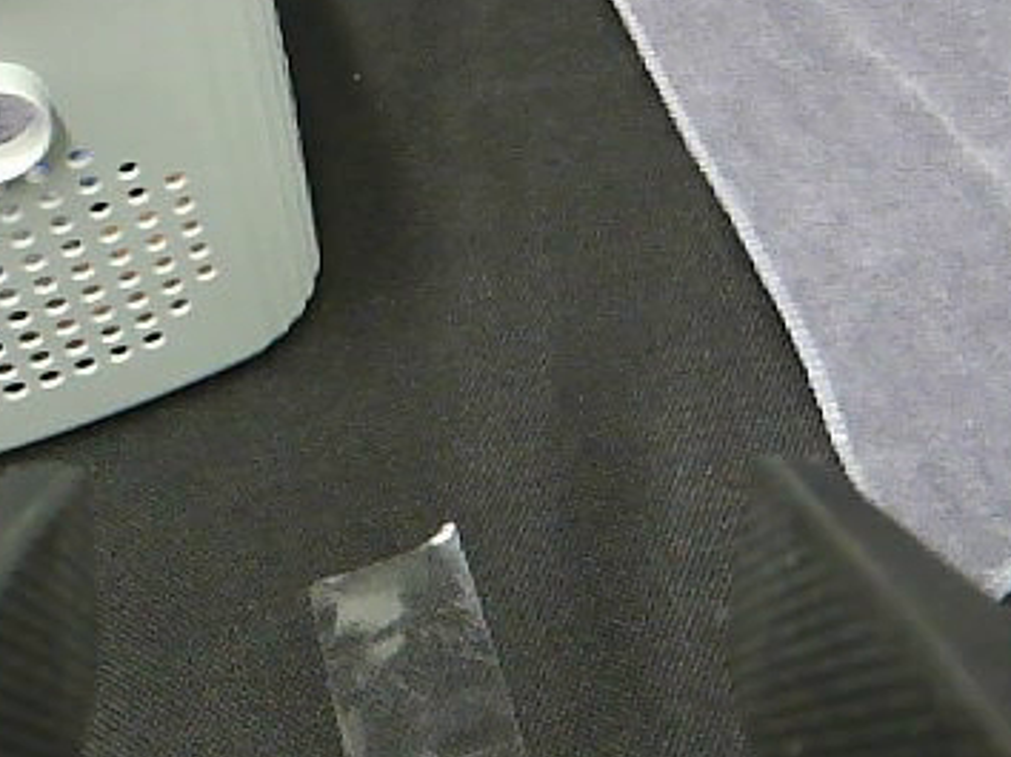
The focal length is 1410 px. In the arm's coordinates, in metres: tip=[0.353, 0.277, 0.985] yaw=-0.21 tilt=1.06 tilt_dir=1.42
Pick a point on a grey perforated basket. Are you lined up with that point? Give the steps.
Grey perforated basket: at (47, 224)
Spot straight below the gripper: below the image
Gap right in the image ~ -0.106 m
Gap up in the image ~ 0.170 m
Image right, in the arm's axes = (cos(yaw), sin(yaw)) = (cos(-0.21), sin(-0.21)) = (0.978, -0.208)
Image up, in the arm's axes = (-sin(yaw), cos(yaw)) = (0.208, 0.978)
Move = gap right * image right + gap up * image up = -0.106 * (0.978, -0.208) + 0.170 * (0.208, 0.978) = (-0.068, 0.188) m
New position = tip + move = (0.353, 0.277) + (-0.068, 0.188) = (0.285, 0.465) m
Length of the move = sqrt((-0.068)**2 + 0.188**2) = 0.200 m
Lined up (within 0.02 m)? 0.200 >= 0.02, so no
